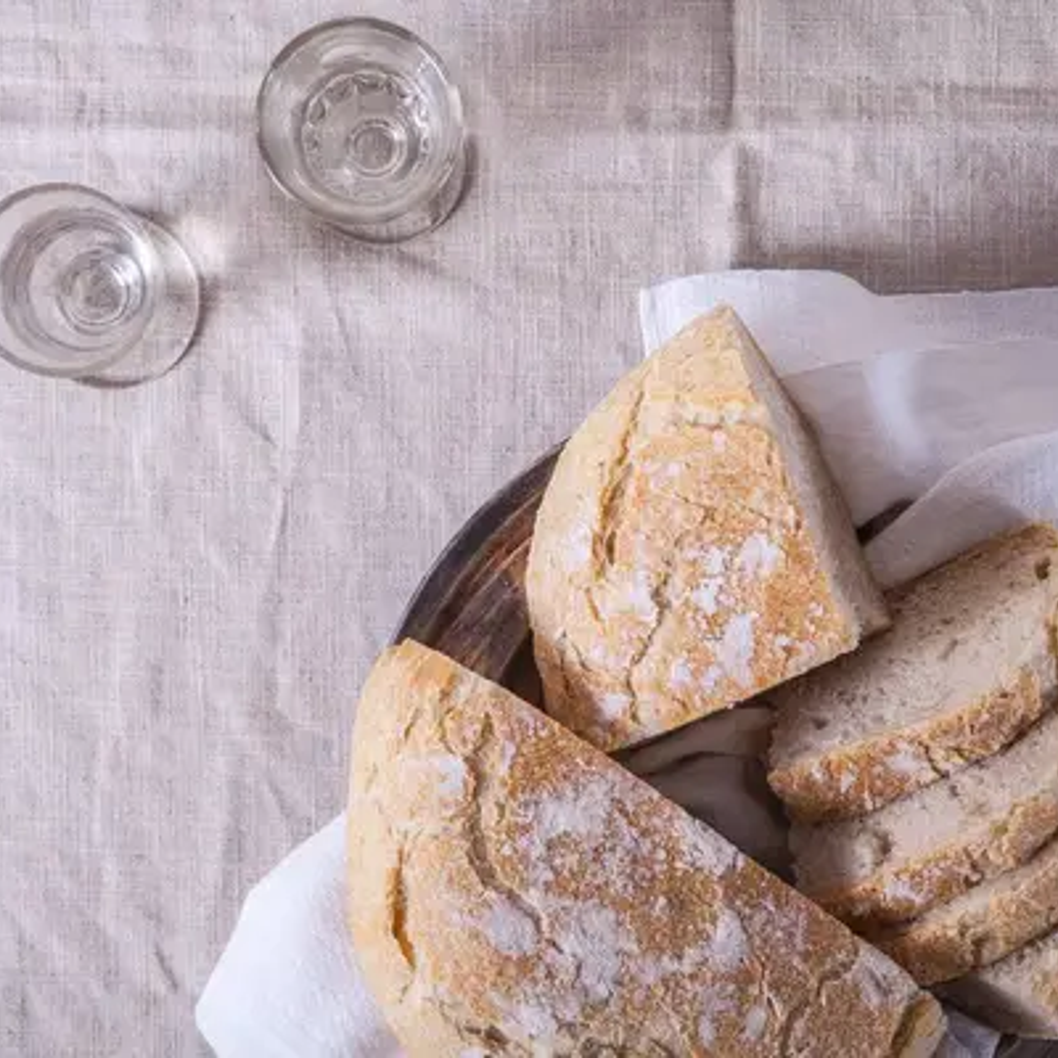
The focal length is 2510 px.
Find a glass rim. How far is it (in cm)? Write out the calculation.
Pixel: (450, 99)
Endpoints: (273, 59), (450, 181)
Apparent size = √((450 − 273)² + (181 − 59)²) = 215 px
Real size ≈ 6.2 cm
Distance = focal length × real size ÷ apparent size = 2510 × 6.2 ÷ 215 = 72.4 cm
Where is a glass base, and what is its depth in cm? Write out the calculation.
Pixel: (165, 318)
Endpoints: (136, 384), (183, 249)
Apparent size = √((183 − 136)² + (384 − 249)²) = 143 px
Real size ≈ 4.2 cm
Distance = focal length × real size ÷ apparent size = 2510 × 4.2 ÷ 143 = 73.7 cm
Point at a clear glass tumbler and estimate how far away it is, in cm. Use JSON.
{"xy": [80, 286], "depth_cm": 73.9}
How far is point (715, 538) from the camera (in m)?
0.63
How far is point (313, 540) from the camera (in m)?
0.74
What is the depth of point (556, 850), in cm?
62.0
